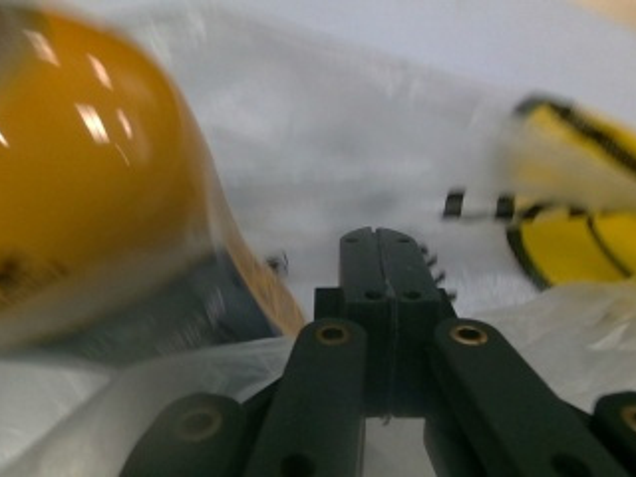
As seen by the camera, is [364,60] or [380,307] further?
[364,60]

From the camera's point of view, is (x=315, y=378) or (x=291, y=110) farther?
(x=291, y=110)

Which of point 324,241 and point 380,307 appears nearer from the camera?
point 380,307

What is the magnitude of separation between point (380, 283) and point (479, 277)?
103 mm

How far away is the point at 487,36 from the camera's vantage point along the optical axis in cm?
25.2

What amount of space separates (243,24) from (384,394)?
0.948ft

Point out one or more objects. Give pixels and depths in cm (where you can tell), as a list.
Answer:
- bottle [44, 187]
- packet [611, 229]: 16.4 cm

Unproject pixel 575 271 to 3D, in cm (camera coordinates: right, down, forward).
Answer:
(10.2, 1.3, 16.6)

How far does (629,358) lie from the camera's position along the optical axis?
135mm

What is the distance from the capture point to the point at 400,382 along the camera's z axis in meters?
0.077

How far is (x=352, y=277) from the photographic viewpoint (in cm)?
9.0

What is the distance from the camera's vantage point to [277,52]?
276 millimetres

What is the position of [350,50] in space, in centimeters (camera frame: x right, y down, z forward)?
(2.0, -11.5, 26.4)

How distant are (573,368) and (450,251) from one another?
67 millimetres

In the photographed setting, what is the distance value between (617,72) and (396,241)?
199mm

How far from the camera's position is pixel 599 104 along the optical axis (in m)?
0.213

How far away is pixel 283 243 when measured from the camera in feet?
0.668

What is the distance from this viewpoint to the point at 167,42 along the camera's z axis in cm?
30.4
